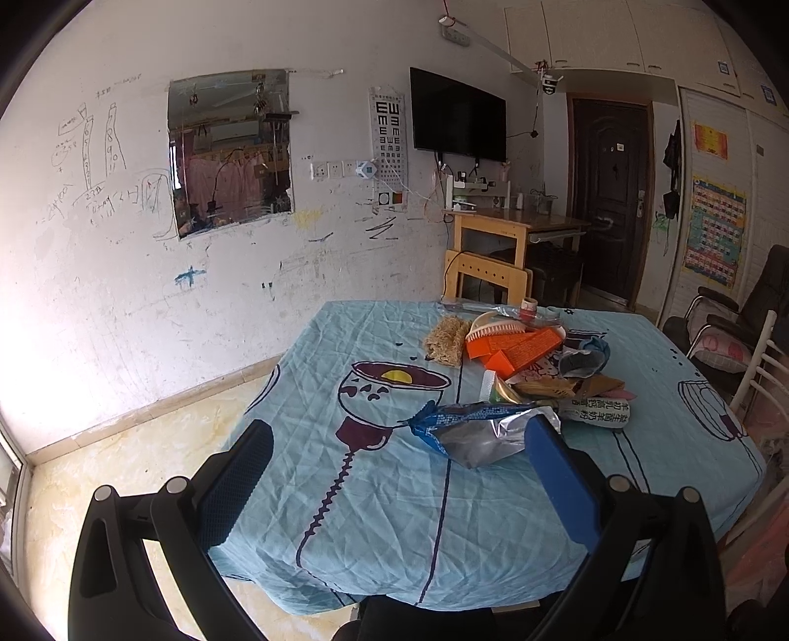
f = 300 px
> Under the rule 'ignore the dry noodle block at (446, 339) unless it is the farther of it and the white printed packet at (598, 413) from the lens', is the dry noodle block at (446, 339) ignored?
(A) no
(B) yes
(A)
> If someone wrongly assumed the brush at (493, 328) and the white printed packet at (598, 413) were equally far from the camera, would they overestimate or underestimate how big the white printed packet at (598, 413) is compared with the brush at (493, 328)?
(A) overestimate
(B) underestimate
(A)
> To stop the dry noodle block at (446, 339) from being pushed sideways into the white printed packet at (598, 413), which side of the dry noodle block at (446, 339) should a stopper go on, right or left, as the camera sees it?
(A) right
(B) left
(A)
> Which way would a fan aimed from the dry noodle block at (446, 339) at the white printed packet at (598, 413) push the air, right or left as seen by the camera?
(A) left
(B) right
(B)
